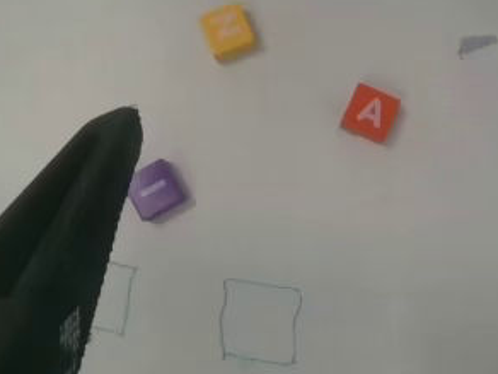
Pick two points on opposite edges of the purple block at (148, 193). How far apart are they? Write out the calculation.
Physical size ≈ 3.2 cm
Edge pixels: (132, 203), (177, 178)
Size in the image = √((177 - 132)² + (203 - 178)²) = 51 px
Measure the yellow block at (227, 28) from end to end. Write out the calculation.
Physical size ≈ 3.2 cm
Edge pixels: (220, 9), (236, 54)
Size in the image = √((236 - 220)² + (54 - 9)²) = 48 px
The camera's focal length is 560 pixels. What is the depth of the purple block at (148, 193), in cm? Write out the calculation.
Distance from the camera = focal length · physical size / size in the image = 560 · 3.2 / 51 = 35.1 cm
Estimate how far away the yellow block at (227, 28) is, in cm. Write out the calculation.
Distance from the camera = focal length · physical size / size in the image = 560 · 3.2 / 48 = 37.3 cm
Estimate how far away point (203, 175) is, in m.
0.368
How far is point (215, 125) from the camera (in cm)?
37.3
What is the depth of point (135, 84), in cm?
37.8
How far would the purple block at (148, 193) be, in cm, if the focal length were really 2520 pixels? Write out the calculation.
Distance from the camera = focal length · physical size / size in the image = 2520 · 3.2 / 51 = 158.1 cm
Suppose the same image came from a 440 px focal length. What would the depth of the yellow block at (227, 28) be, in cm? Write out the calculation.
Distance from the camera = focal length · physical size / size in the image = 440 · 3.2 / 48 = 29.3 cm
